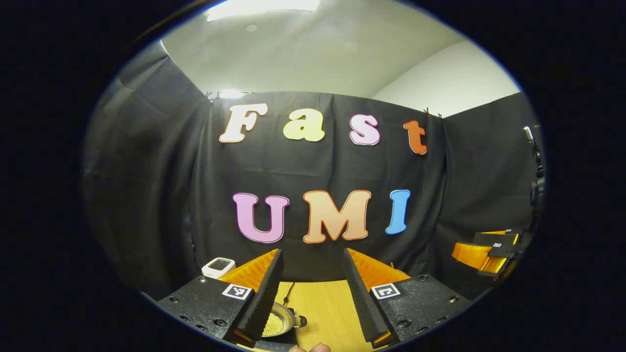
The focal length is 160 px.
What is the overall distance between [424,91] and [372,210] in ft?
6.229

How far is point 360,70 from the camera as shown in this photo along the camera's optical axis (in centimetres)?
189.2

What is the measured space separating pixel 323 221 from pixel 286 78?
258.2cm

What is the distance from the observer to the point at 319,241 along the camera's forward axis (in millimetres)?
732

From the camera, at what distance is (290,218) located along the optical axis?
744 millimetres

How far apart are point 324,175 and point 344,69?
91.74 inches

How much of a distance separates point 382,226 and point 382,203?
150mm

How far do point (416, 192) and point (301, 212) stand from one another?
71.8 centimetres

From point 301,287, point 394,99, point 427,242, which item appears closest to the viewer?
point 301,287

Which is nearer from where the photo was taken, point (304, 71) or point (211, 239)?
point (211, 239)

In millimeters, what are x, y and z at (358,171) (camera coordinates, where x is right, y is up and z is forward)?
(241, 43, 807)

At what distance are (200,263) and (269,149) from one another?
911 mm

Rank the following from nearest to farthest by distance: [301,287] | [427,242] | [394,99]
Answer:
[301,287]
[427,242]
[394,99]

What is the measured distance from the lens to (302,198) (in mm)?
763

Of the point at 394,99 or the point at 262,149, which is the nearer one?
the point at 262,149

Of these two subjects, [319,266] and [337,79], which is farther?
[337,79]

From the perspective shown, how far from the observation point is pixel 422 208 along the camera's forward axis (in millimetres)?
792

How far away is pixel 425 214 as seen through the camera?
0.777 m

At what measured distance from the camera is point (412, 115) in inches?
36.35

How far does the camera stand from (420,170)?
86.2cm

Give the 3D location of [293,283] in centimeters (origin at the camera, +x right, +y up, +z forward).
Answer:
(-11.0, -67.5, 69.4)

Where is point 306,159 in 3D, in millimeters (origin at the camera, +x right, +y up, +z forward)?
(-32, 112, 812)

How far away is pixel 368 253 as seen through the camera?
0.756 metres
